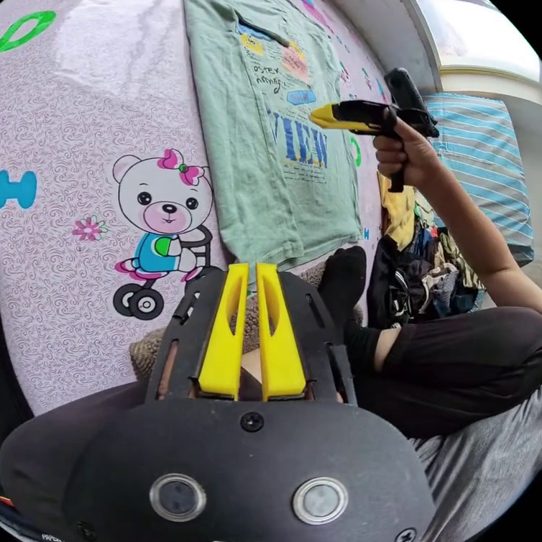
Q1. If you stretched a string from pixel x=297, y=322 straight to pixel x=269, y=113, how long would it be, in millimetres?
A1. Roughly 328 mm.

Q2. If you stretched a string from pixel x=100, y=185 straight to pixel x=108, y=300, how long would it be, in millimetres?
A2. Roughly 114 mm.

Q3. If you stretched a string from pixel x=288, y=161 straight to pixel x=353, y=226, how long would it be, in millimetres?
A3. Roughly 266 mm.

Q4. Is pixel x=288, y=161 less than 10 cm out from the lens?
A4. No

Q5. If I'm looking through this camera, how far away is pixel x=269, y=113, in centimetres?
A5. Approximately 26.7 cm.

